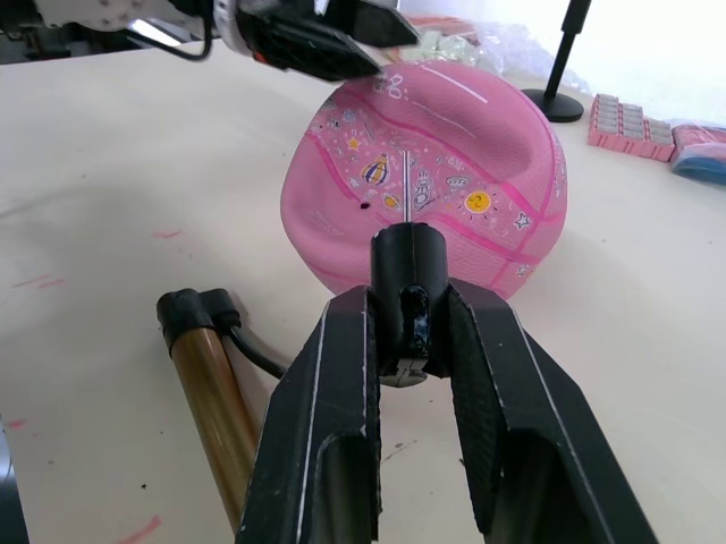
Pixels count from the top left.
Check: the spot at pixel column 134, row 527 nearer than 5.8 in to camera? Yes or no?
no
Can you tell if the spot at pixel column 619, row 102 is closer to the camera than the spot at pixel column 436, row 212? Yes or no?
no
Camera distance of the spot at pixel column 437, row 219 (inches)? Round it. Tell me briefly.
Approximately 8 in.
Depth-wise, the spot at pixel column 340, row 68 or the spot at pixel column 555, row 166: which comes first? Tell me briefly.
Pretty sure it's the spot at pixel column 555, row 166.
